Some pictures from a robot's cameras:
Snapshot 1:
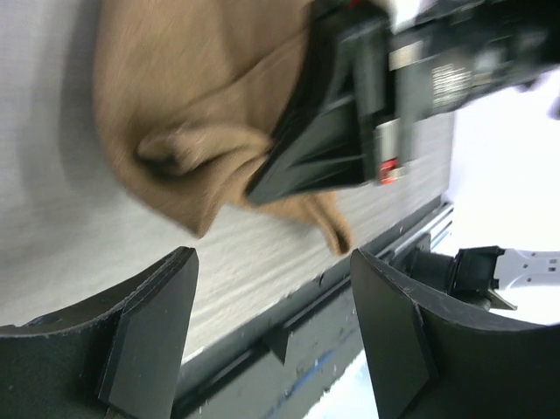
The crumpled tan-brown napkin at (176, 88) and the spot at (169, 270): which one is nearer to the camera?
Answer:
spot at (169, 270)
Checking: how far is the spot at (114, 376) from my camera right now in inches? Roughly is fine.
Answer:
3
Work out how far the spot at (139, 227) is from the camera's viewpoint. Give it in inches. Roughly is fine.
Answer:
7
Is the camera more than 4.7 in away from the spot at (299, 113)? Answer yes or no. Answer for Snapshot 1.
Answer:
Yes.
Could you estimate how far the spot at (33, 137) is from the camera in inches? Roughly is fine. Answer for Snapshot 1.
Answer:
5
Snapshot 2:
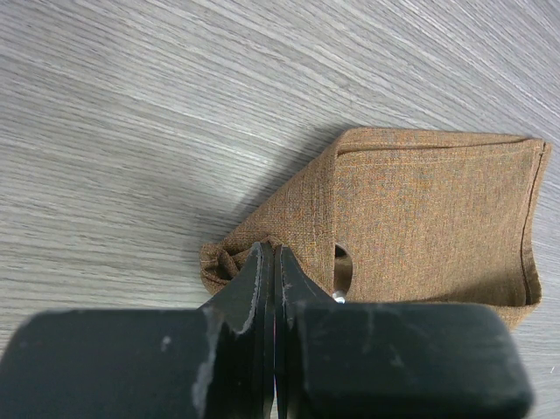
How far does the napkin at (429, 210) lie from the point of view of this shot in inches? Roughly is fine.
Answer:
9
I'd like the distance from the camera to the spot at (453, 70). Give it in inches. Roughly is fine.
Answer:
8
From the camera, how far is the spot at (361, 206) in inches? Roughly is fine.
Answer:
8
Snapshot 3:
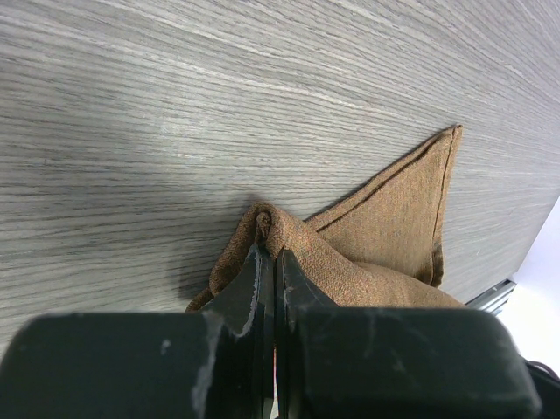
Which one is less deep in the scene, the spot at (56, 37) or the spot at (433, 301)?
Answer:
spot at (56, 37)
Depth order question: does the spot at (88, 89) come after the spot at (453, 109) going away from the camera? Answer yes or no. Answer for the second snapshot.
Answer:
No.
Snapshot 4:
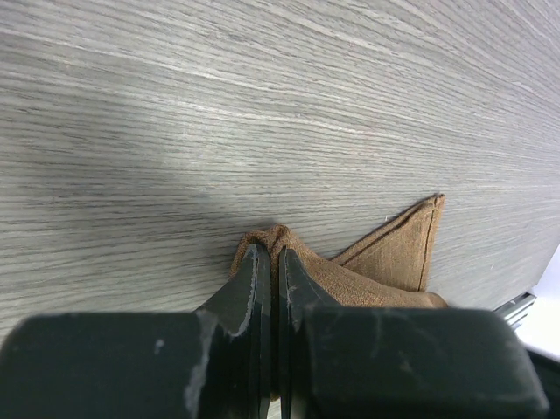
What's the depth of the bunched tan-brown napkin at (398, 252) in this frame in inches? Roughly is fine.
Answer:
10
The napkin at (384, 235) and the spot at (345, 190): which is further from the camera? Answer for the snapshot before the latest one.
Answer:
napkin at (384, 235)
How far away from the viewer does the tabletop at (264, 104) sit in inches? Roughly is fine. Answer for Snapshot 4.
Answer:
5
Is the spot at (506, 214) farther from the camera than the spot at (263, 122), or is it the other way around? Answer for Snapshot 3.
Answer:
spot at (506, 214)
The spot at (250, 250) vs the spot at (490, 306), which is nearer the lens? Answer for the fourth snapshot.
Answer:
spot at (250, 250)
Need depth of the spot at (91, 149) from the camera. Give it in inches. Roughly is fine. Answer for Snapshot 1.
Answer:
6
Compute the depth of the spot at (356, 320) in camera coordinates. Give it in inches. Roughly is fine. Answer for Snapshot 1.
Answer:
17
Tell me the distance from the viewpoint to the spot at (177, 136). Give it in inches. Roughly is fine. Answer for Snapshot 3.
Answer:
4
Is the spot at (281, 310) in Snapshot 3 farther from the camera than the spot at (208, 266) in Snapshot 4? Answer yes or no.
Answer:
No.
